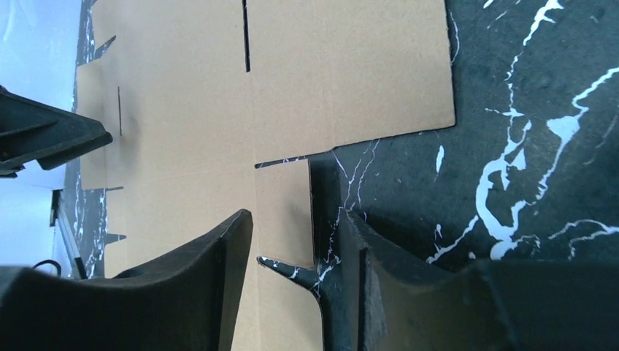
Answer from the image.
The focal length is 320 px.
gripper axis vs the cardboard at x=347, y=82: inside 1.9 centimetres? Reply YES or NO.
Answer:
NO
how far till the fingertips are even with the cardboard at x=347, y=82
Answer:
approximately 5.2 centimetres
